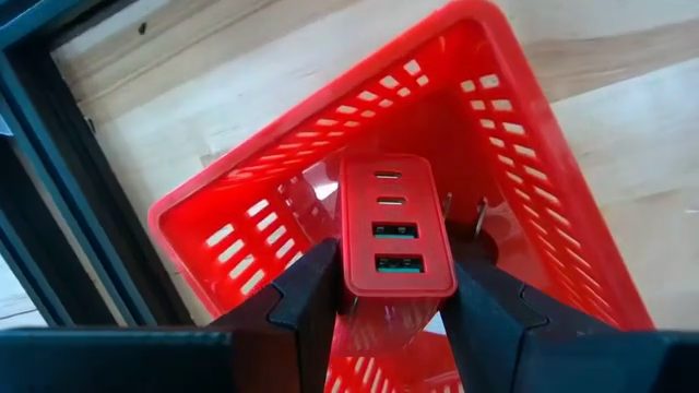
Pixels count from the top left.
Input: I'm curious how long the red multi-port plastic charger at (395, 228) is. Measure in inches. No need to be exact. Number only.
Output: 2
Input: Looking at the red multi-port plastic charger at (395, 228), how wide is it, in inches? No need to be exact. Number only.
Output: 1
